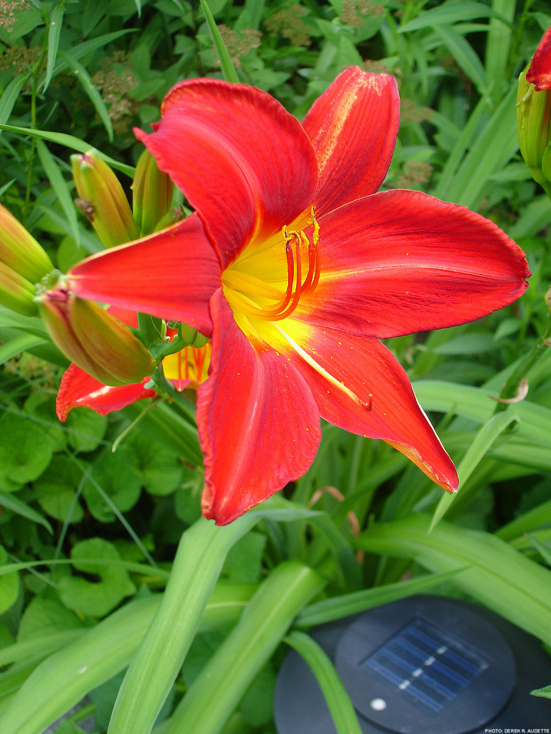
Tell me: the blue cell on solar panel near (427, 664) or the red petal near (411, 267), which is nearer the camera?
the red petal
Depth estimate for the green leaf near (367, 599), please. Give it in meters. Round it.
0.31 meters
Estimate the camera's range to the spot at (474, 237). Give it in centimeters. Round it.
23 centimeters
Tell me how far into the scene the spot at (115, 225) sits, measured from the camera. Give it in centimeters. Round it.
21 centimeters
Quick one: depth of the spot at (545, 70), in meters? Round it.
0.22 meters
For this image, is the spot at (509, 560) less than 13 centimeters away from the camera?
no
